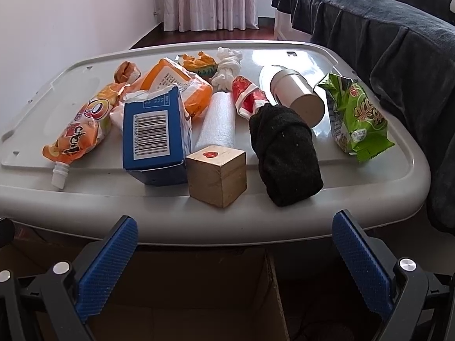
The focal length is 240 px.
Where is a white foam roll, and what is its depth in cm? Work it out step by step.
Pixel: (218, 120)
Opposite edges: (203, 120), (235, 121)
Size in the image = sqrt((235 - 203)**2 + (121 - 120)**2) = 32 px
Physical size ~ 3.4 cm
Distance from the camera = focal length * physical size / size in the image = 240 * 3.4 / 32 = 25.5 cm
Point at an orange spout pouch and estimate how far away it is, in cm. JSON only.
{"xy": [83, 128], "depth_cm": 22.1}
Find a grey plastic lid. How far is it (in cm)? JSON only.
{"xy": [381, 179], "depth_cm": 20.9}
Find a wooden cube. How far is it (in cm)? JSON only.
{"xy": [216, 175], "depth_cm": 16.9}
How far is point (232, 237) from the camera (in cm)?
18.1
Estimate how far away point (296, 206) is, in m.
0.187
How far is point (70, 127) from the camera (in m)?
0.222
